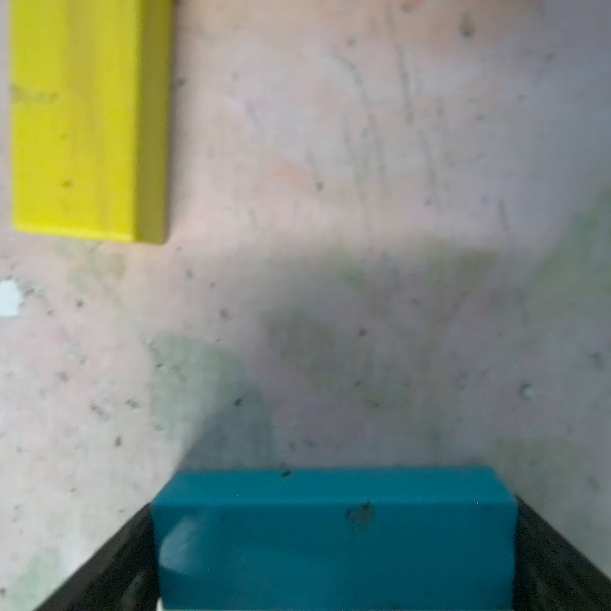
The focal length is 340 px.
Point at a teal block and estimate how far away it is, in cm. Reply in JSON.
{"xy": [365, 537], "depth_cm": 7.8}
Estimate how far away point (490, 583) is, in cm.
8.0
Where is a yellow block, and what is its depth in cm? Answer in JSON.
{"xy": [90, 49], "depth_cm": 7.6}
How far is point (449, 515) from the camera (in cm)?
7.9
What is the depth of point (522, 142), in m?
0.089
